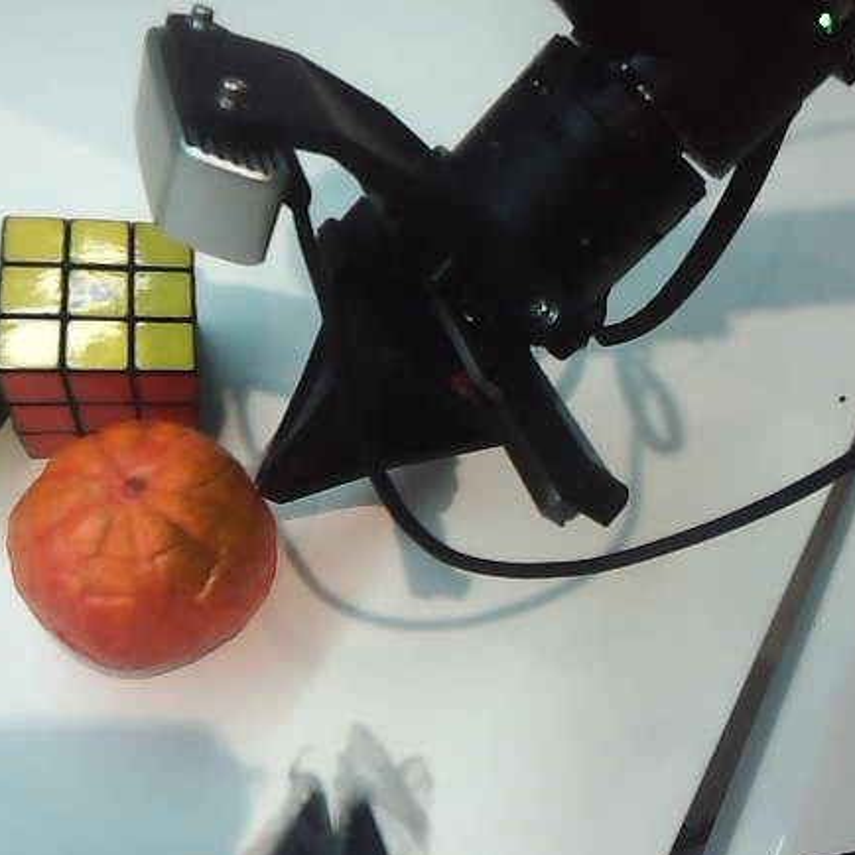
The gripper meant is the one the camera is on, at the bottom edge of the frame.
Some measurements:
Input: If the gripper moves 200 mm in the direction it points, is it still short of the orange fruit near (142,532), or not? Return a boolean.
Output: False
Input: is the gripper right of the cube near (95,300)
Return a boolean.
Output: True
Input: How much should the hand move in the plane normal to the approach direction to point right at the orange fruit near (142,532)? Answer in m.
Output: Go 0.065 m to the left and 0.049 m down.
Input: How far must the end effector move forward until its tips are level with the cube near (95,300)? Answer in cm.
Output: 19.8 cm or so.
